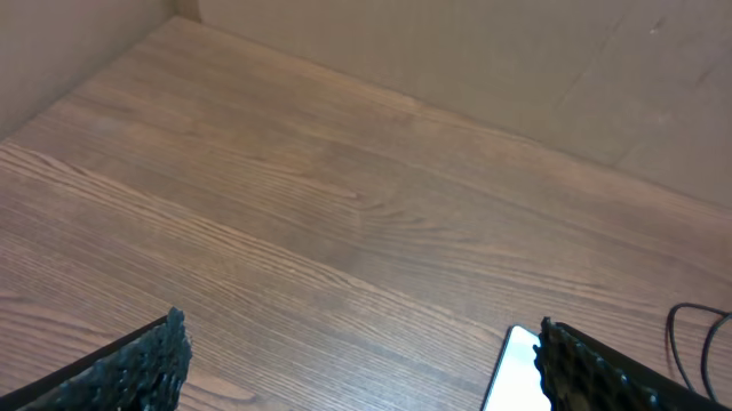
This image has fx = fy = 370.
The gripper should point straight at the phone at (515, 389). How far must it move in each in-plane direction?
Answer: 0.166 meters right and 0.293 meters down
Given the gripper's current pointing direction, how far ahead of the fingertips is the phone at (515, 389)?
Answer: 0.209 meters
